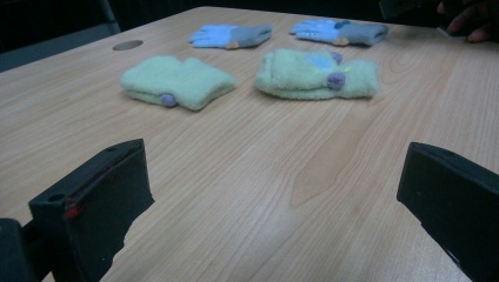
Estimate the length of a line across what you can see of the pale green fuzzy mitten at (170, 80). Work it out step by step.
True size ≈ 11.7 cm
Edges: (123, 74), (231, 89)
Size in the image = √((231 − 123)² + (89 − 74)²) = 109 px
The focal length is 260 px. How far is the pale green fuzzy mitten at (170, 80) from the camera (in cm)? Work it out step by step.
Depth = focal length × true size ÷ size in the image = 260 × 11.7 ÷ 109 = 27.9 cm
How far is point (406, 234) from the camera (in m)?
0.13
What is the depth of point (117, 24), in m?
1.52
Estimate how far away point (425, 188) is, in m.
0.08
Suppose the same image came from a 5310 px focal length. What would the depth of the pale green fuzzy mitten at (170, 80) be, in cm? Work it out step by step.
Depth = focal length × true size ÷ size in the image = 5310 × 11.7 ÷ 109 = 570.0 cm
